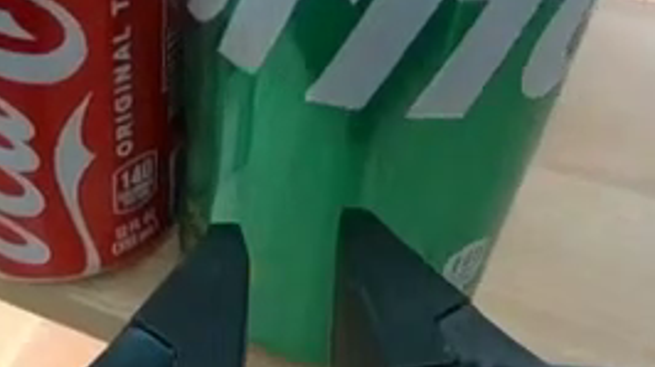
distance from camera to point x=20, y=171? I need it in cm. 14.9 centimetres from the camera.
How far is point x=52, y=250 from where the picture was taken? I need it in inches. The camera is 6.5 inches from point x=52, y=250.
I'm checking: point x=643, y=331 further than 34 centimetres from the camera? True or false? False.
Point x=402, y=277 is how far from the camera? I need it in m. Close to 0.089 metres.
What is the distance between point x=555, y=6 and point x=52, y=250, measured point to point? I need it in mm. Around 110 millimetres.
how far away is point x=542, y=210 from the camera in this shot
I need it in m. 0.221 metres.
